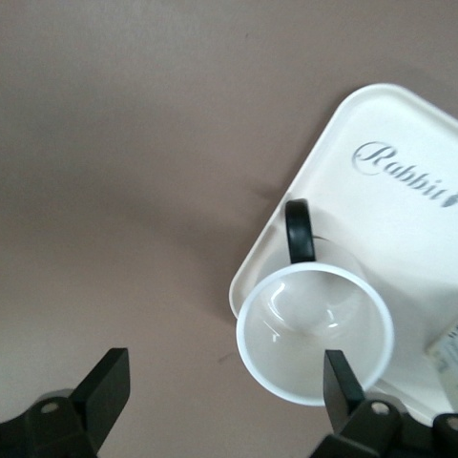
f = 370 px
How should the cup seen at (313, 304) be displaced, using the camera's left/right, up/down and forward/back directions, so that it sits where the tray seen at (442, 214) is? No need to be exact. Right: 0.09 meters; up: 0.07 meters; back: 0.03 meters
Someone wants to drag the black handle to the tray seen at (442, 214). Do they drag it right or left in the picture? Right
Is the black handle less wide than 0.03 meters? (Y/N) Y
